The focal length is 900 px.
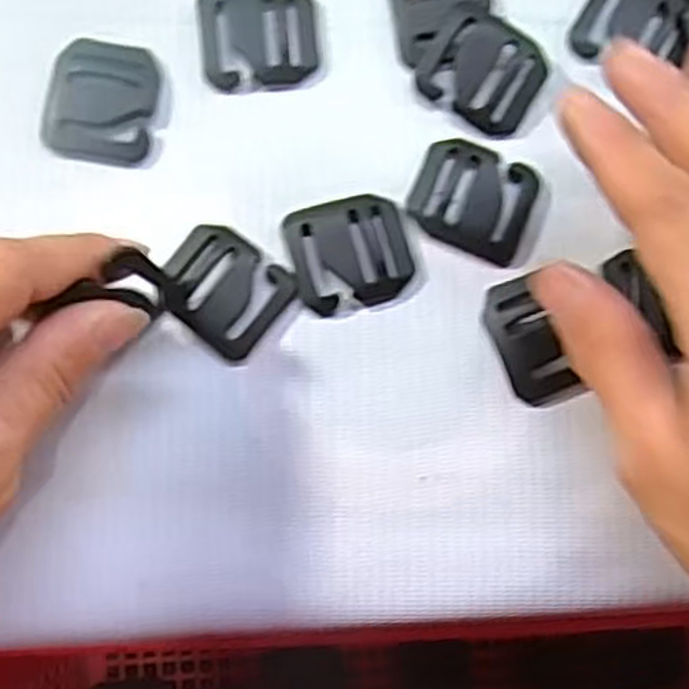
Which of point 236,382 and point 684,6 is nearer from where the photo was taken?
point 236,382

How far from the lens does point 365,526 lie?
0.824ft

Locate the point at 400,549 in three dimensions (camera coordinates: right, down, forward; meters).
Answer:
(0.016, 0.058, 0.251)

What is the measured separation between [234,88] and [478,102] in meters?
0.073

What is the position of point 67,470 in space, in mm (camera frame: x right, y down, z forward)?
(-77, 35, 248)

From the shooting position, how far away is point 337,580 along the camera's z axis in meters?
0.247

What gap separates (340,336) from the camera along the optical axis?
0.262 metres

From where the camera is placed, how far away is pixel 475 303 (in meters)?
0.264

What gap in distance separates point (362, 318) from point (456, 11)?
0.095 meters

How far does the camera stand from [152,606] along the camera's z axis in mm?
243

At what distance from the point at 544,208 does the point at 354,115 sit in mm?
63

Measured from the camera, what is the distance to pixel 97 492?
248mm

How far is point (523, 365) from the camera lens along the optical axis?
259 mm

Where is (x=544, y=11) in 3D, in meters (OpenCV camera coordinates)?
(0.061, -0.101, 0.284)

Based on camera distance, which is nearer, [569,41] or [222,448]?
[222,448]

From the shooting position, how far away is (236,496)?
0.250 m

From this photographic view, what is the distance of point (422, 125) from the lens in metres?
0.275

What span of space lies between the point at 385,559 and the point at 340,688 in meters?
0.138

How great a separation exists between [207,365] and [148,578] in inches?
2.43

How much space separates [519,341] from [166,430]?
0.340 ft
